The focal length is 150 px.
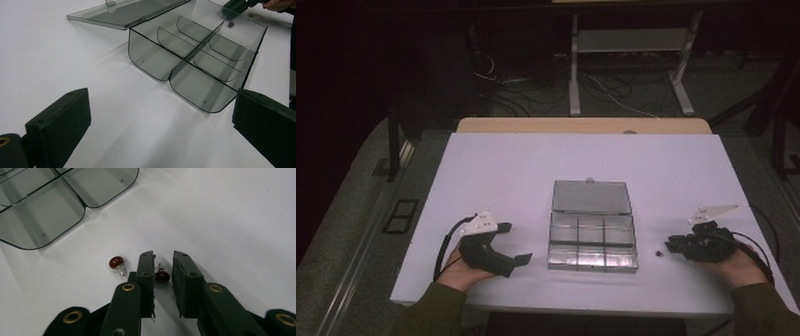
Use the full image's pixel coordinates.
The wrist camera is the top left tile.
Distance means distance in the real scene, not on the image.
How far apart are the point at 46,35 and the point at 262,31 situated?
0.303 metres

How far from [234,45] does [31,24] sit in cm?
31.7

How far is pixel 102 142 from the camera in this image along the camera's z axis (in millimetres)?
127

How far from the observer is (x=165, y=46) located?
0.746 ft

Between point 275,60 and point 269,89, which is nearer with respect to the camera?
point 269,89

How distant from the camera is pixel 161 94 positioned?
17.1 centimetres

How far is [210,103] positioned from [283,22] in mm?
411

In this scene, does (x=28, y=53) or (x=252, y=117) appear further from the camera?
(x=28, y=53)

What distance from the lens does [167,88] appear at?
177 mm

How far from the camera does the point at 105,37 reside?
8.59 inches

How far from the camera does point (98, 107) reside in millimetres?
147

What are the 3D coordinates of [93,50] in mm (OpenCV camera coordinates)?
(-71, -43, 196)

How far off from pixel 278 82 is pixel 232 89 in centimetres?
15.7

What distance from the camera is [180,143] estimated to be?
13.8 cm

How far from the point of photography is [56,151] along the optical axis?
6.3 cm

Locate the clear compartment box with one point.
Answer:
(195, 53)

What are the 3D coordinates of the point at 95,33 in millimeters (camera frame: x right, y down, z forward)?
(-76, -73, 220)

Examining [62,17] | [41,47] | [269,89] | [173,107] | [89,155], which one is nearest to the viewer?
[89,155]
